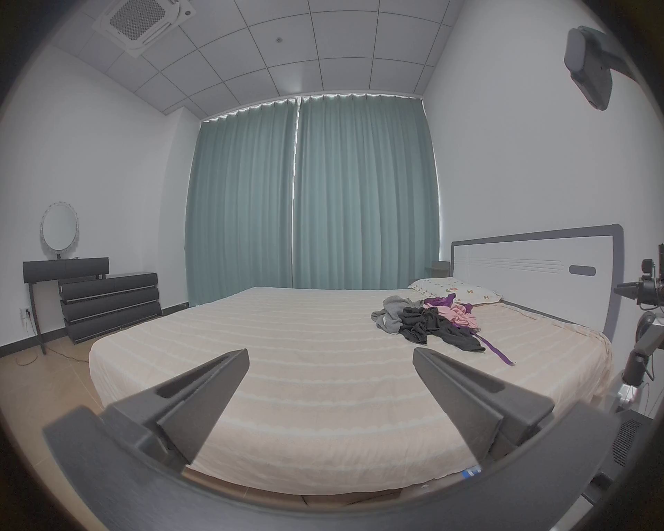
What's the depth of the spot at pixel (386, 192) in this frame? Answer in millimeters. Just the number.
1890
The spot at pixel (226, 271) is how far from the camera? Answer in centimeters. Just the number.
209.8
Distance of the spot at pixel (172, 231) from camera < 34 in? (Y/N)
N
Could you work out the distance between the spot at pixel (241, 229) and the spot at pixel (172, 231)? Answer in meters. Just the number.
1.040
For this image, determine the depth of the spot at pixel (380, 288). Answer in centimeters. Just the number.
196.0
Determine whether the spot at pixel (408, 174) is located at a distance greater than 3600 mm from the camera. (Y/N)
N
